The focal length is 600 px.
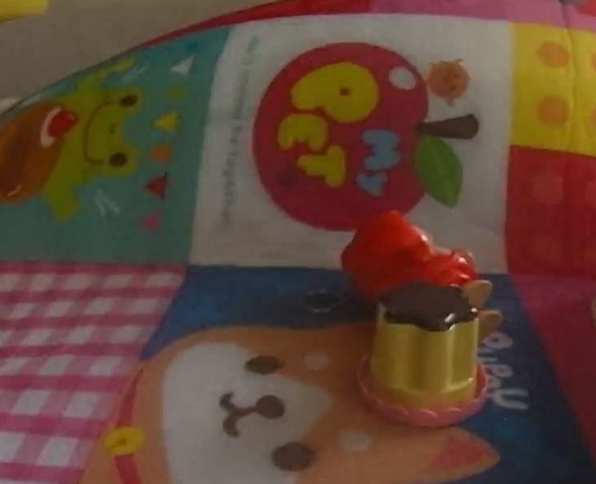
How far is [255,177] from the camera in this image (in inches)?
15.29

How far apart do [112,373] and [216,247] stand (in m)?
0.128

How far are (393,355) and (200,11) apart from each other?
3.316 feet

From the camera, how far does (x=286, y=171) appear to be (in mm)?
388

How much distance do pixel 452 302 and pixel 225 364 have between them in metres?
0.109

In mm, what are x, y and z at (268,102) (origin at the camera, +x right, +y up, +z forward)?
(-22, 93, 397)

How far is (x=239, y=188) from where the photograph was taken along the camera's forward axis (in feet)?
1.272

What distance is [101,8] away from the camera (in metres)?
1.072

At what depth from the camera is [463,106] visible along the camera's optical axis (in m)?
0.382

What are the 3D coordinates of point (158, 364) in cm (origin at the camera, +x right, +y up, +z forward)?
(-6.7, -5.5, 27.8)

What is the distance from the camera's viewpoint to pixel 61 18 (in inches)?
41.46

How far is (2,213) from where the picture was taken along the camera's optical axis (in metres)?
0.397

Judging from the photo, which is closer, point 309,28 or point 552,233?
point 552,233

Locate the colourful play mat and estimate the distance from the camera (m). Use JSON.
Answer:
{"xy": [26, 339], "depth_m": 0.310}

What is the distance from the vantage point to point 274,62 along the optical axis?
40.6 cm

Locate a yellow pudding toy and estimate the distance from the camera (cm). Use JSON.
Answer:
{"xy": [422, 355], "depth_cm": 22.3}

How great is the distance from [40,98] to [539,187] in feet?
1.248

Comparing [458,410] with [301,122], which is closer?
[458,410]
